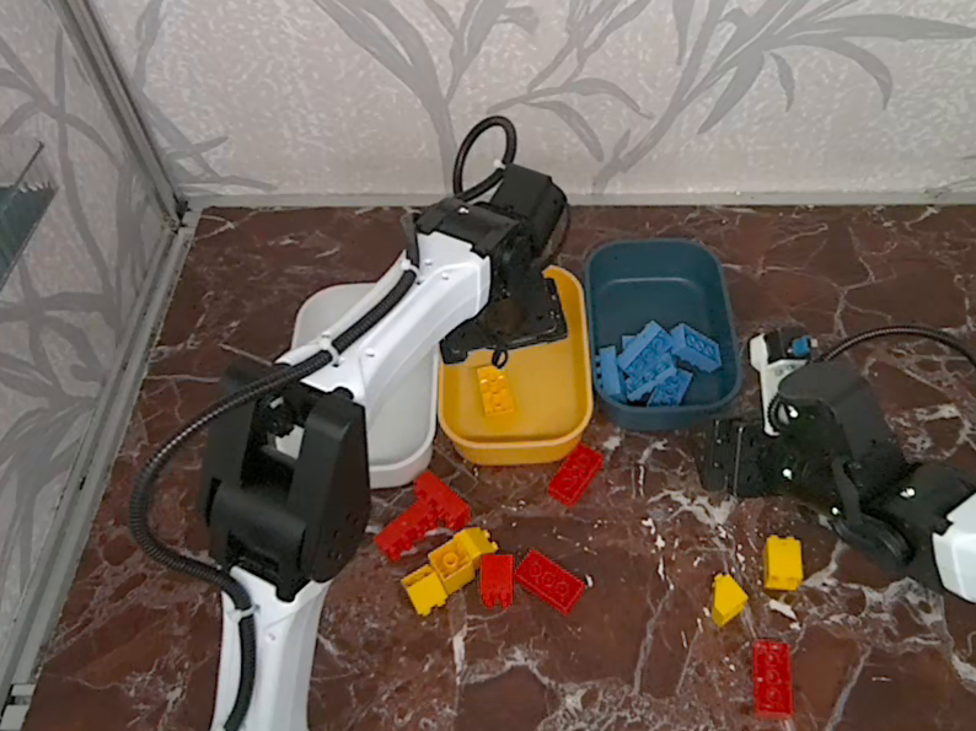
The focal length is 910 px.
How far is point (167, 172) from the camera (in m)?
1.212
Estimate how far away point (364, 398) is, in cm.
55.9
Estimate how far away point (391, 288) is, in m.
0.615
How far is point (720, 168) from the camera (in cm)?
124.1
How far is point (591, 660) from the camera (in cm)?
85.2
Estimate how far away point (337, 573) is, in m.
0.574
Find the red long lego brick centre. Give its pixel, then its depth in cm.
(539, 573), 88.9 cm
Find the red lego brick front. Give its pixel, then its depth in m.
(768, 655), 0.836 m
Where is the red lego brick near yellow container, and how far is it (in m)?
(584, 463), 0.961 m
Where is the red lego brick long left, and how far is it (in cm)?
(401, 536), 90.3 cm
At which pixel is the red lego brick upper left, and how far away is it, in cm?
(436, 506), 91.9 cm
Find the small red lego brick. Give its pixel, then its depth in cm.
(498, 578), 87.6 cm
